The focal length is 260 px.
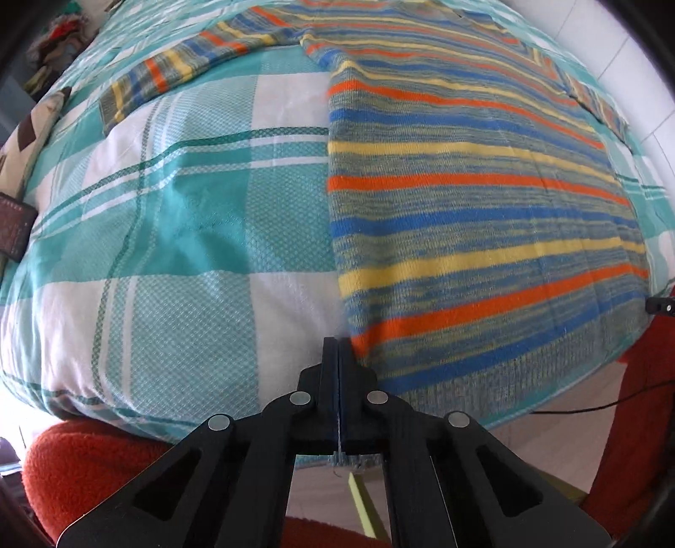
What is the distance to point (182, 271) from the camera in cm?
11.4

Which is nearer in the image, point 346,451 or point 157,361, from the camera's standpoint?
point 346,451

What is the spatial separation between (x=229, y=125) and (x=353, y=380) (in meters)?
0.172

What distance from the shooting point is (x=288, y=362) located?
0.107 metres

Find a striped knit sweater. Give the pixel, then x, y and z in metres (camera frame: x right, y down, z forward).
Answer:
(464,176), at (0.079, -0.062, 0.134)

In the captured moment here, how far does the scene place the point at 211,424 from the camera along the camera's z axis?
0.061 m

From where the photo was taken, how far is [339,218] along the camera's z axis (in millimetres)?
125

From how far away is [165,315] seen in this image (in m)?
0.105

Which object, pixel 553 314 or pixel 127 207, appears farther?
pixel 127 207

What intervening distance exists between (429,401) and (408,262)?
0.212 feet

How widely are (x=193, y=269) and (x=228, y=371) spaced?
0.052 meters

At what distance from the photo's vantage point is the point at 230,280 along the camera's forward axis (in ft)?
0.378

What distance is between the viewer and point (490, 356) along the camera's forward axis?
0.105 m

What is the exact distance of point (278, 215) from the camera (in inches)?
5.07

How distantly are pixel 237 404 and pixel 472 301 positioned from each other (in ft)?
0.389

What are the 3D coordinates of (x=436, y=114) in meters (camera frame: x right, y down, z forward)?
(0.073, -0.119, 0.149)

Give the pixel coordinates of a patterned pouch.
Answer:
(28,126)

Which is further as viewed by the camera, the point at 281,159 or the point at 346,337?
the point at 281,159

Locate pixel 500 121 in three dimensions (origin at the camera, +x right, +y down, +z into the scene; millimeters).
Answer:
(135, -127, 149)

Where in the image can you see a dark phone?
[11, 227]
